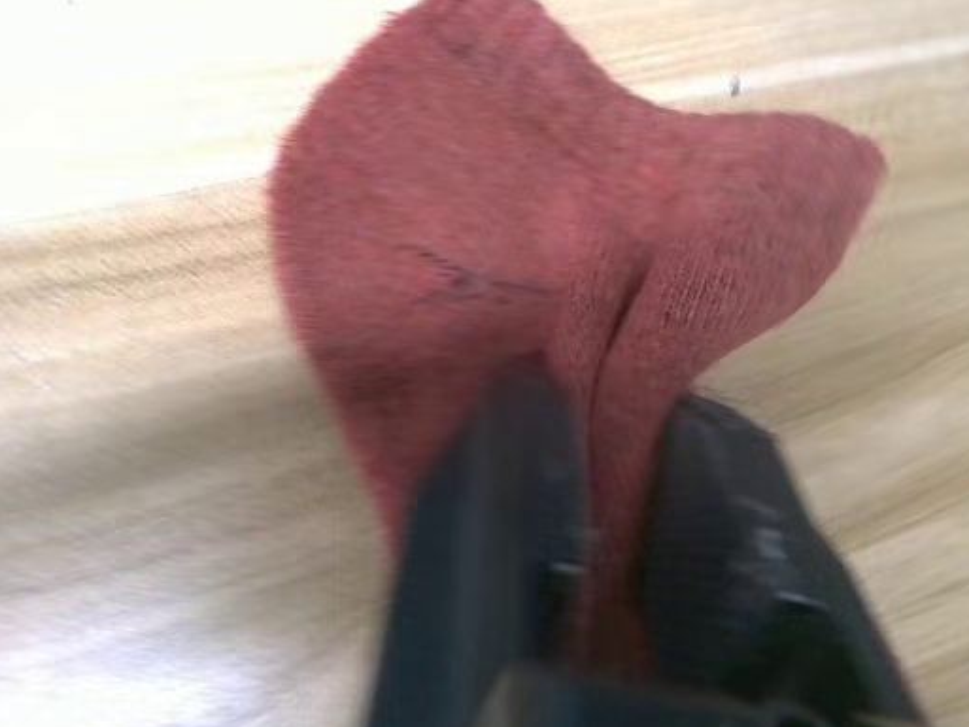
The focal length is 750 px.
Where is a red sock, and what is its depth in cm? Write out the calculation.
Pixel: (486, 206)
Endpoints: (275, 172), (689, 382)
Apparent span = √((689 − 275)² + (382 − 172)²) = 464 px
True span ≈ 6.2 cm
Depth = focal length × true span ÷ apparent span = 750 × 6.2 ÷ 464 = 10.0 cm
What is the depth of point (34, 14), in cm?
10.1
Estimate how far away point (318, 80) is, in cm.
10.5
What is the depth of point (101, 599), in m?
0.093
